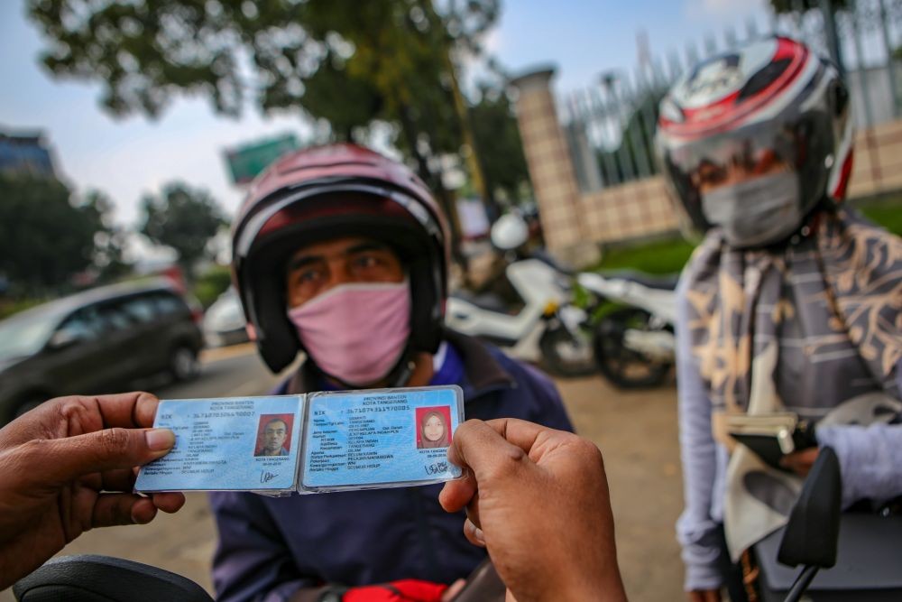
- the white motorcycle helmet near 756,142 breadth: 25.3 centimeters
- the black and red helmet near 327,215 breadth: 24.9 centimeters
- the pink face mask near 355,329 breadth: 12.4 centimeters
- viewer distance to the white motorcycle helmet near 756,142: 82.6 centimeters
